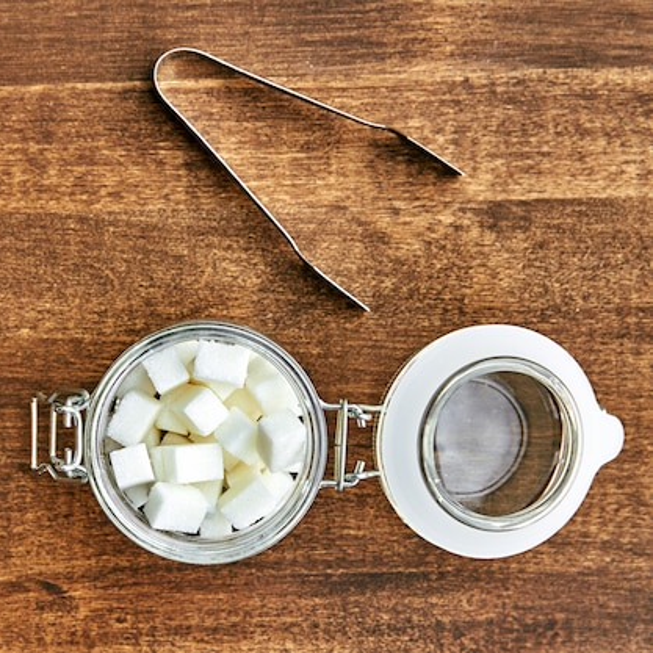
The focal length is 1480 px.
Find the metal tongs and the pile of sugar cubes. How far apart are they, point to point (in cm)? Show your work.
Metal tongs: at (299, 97), depth ≈ 54.6 cm
Pile of sugar cubes: at (205, 437), depth ≈ 51.3 cm
Offset in the image plane ≈ 12.8 cm
Depth offset = 54.6 - 51.3 = 3.3 cm
Straight-line distance = √(offset in the image plane² + depth offset²) = √(12.8² + 3.3²) = 13.2 cm
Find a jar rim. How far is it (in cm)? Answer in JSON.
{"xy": [198, 544], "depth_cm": 51.2}
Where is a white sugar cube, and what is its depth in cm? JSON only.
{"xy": [188, 462], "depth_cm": 50.1}
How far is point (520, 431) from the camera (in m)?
0.512
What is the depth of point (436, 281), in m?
0.547
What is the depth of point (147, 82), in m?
0.549
